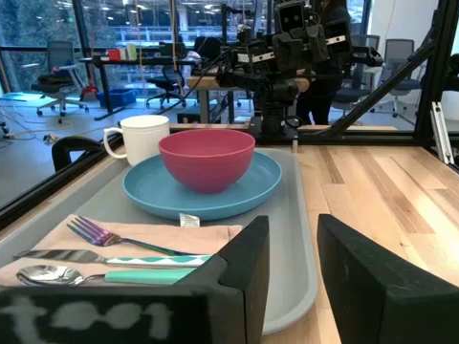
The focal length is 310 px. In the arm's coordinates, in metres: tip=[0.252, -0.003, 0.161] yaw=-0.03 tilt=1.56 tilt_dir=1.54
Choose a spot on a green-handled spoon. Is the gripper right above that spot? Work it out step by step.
Green-handled spoon: at (51, 277)
Going straight down, the gripper lands: below the picture
Error right in the picture ≈ -0.231 m
Error up in the picture ≈ 0.157 m
Picture right, in the arm's axes = (cos(yaw), sin(yaw)) = (cos(-0.03), sin(-0.03)) = (1.000, -0.030)
Picture up, in the arm's axes = (-sin(yaw), cos(yaw)) = (0.030, 1.000)
Move = error right × picture right + error up × picture up = -0.231 × (1.000, -0.030) + 0.157 × (0.030, 1.000) = (-0.226, 0.164) m
Target = tip + move = (0.252, -0.003) + (-0.226, 0.164) = (0.026, 0.161) m
Length of the move = √((-0.226)² + 0.164²) = 0.279 m
Lined up (within 0.02 m)? 0.279 ≥ 0.02, so no
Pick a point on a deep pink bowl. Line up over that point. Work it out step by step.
Deep pink bowl: at (207, 157)
Going straight down, the gripper lands: below the picture
Error right in the picture ≈ -0.094 m
Error up in the picture ≈ 0.303 m
Picture right, in the arm's axes = (cos(yaw), sin(yaw)) = (cos(-0.03), sin(-0.03)) = (1.000, -0.030)
Picture up, in the arm's axes = (-sin(yaw), cos(yaw)) = (0.030, 1.000)
Move = error right × picture right + error up × picture up = -0.094 × (1.000, -0.030) + 0.303 × (0.030, 1.000) = (-0.085, 0.306) m
Target = tip + move = (0.252, -0.003) + (-0.085, 0.306) = (0.167, 0.303) m
Length of the move = √((-0.085)² + 0.306²) = 0.318 m
Already lined up (within 0.02 m)? 0.318 ≥ 0.02, so no
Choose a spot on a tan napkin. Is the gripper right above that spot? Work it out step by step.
Tan napkin: at (214, 232)
Going straight down, the gripper lands: below the picture
Error right in the picture ≈ -0.077 m
Error up in the picture ≈ 0.241 m
Picture right, in the arm's axes = (cos(yaw), sin(yaw)) = (cos(-0.03), sin(-0.03)) = (1.000, -0.030)
Picture up, in the arm's axes = (-sin(yaw), cos(yaw)) = (0.030, 1.000)
Move = error right × picture right + error up × picture up = -0.077 × (1.000, -0.030) + 0.241 × (0.030, 1.000) = (-0.070, 0.243) m
Target = tip + move = (0.252, -0.003) + (-0.070, 0.243) = (0.182, 0.240) m
Length of the move = √((-0.070)² + 0.243²) = 0.253 m
Lined up (within 0.02 m)? 0.253 ≥ 0.02, so no
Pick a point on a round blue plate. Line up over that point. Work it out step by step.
Round blue plate: at (246, 186)
Going straight down, the gripper lands: below the picture
Error right in the picture ≈ -0.048 m
Error up in the picture ≈ 0.380 m
Picture right, in the arm's axes = (cos(yaw), sin(yaw)) = (cos(-0.03), sin(-0.03)) = (1.000, -0.030)
Picture up, in the arm's axes = (-sin(yaw), cos(yaw)) = (0.030, 1.000)
Move = error right × picture right + error up × picture up = -0.048 × (1.000, -0.030) + 0.380 × (0.030, 1.000) = (-0.037, 0.381) m
Target = tip + move = (0.252, -0.003) + (-0.037, 0.381) = (0.215, 0.378) m
Length of the move = √((-0.037)² + 0.381²) = 0.383 m
Already lined up (within 0.02 m)? 0.383 ≥ 0.02, so no
